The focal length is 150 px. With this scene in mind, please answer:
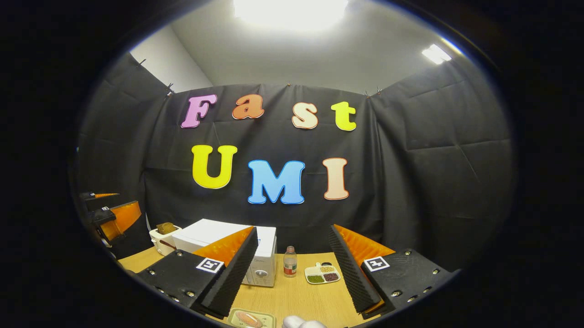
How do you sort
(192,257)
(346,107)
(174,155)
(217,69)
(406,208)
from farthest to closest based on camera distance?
1. (217,69)
2. (346,107)
3. (174,155)
4. (406,208)
5. (192,257)

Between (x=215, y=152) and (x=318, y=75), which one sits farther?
(x=318, y=75)

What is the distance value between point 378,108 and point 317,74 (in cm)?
146.8

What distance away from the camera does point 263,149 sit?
2.896 ft

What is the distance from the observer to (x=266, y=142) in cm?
89.5

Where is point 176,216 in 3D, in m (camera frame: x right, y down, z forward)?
(-0.814, 0.390, 0.721)

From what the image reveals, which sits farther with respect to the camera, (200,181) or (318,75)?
(318,75)

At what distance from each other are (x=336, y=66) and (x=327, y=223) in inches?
91.41

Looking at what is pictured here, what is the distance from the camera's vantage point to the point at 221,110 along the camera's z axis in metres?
0.908

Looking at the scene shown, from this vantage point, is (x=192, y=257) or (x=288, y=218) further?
(x=288, y=218)

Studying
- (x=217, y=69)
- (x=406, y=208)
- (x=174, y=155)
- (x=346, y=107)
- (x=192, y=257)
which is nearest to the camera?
(x=192, y=257)

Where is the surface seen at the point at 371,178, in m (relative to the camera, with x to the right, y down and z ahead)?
(0.527, 0.085, 0.871)

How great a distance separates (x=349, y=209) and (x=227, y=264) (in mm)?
879

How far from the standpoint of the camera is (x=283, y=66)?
1753 millimetres

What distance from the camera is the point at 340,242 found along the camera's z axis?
0.109 meters

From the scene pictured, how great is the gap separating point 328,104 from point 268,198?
2.970 feet

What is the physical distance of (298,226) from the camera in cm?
79.0

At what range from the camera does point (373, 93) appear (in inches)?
47.46

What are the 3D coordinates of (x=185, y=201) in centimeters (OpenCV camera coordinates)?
(-71.2, 26.0, 75.2)

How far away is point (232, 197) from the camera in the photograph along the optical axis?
800 mm

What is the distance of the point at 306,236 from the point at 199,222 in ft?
1.967

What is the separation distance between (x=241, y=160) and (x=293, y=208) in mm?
456

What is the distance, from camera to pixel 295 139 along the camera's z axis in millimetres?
921
